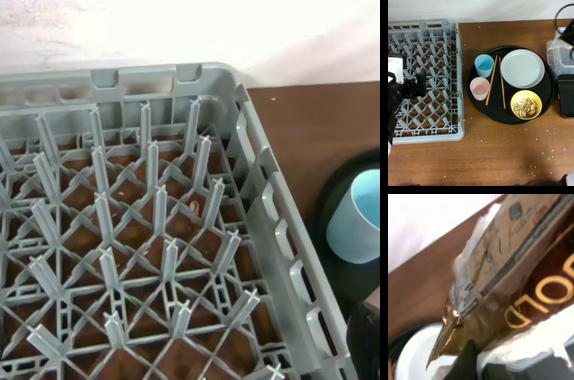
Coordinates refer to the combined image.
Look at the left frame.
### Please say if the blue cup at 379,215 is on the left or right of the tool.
right

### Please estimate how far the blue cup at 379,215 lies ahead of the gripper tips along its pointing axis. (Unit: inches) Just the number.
10.0

